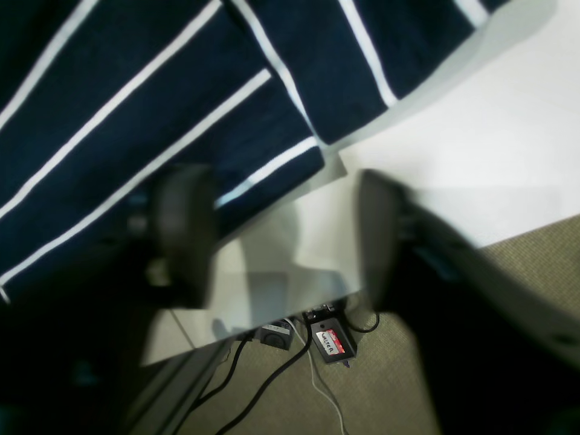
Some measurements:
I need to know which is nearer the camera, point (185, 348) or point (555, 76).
Point (555, 76)
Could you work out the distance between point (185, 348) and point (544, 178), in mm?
About 166 millimeters
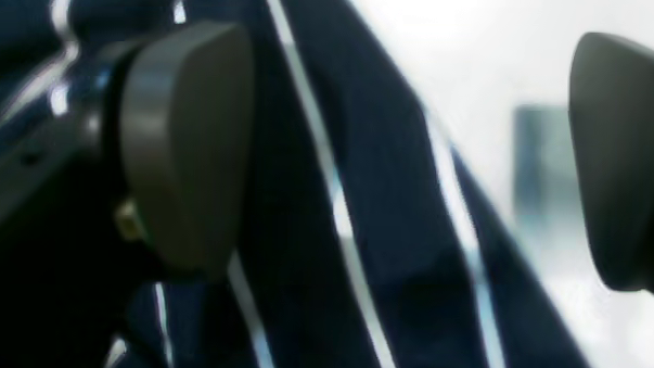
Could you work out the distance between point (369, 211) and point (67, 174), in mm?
About 76 millimeters
